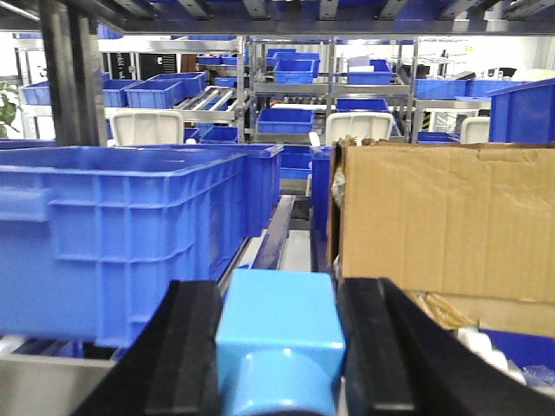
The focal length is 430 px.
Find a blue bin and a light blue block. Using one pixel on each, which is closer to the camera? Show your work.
Blue bin: pixel (102, 224), depth: about 35.7 cm
Light blue block: pixel (280, 341), depth: about 9.0 cm
Compare the depths: 9.0 < 35.7
Closer: light blue block
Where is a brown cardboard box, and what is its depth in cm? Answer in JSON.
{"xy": [446, 220], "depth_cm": 42.9}
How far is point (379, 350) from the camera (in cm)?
8.5
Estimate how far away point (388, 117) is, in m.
2.37
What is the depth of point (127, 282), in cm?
37.2
